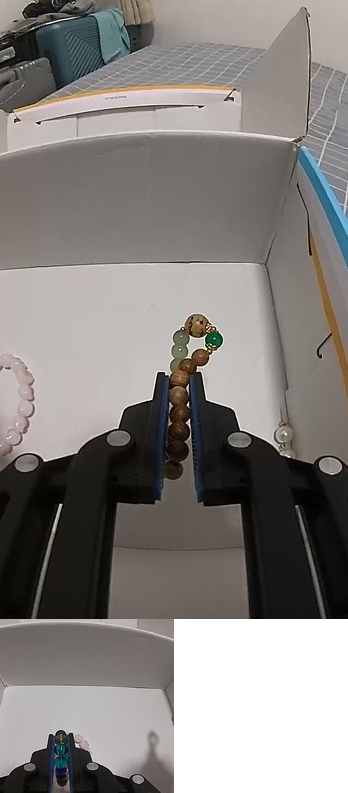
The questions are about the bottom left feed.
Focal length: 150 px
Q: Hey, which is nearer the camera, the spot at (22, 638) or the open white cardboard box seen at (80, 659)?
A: the spot at (22, 638)
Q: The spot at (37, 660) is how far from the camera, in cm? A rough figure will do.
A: roughly 20 cm
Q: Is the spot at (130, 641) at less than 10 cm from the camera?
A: nope
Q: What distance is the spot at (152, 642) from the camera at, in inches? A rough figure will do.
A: roughly 7 in
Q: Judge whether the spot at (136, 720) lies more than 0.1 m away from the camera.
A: yep
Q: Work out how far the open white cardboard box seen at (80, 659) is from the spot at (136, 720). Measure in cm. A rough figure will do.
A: roughly 13 cm
